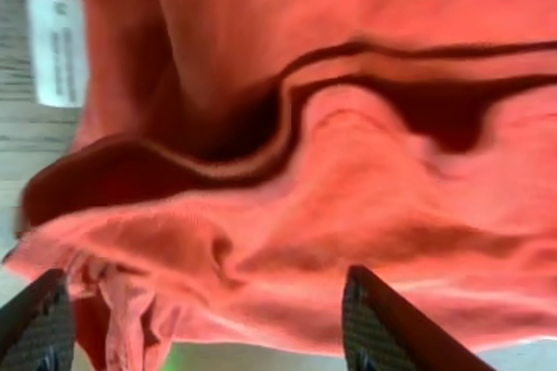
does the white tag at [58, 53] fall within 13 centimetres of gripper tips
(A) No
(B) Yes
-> (B)
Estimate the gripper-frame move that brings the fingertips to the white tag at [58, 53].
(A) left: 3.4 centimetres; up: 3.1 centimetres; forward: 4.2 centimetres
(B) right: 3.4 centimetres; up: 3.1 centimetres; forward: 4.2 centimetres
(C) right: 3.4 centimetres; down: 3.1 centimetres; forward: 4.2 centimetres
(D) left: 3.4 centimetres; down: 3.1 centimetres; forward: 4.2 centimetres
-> (A)
